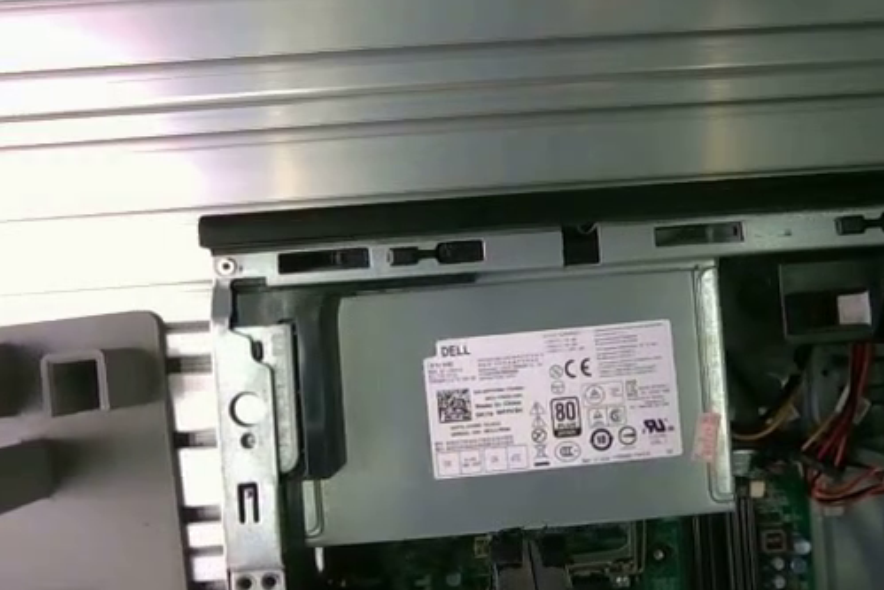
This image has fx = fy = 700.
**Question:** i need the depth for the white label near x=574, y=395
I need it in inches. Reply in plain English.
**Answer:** The white label near x=574, y=395 has a depth from the camera of 8.5 in.

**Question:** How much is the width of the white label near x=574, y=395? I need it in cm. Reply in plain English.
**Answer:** The white label near x=574, y=395 is approximately 4.1 cm in width.

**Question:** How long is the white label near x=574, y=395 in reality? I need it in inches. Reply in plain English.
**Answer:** Taking its longest dimension, the white label near x=574, y=395 measures about 3.0 in.

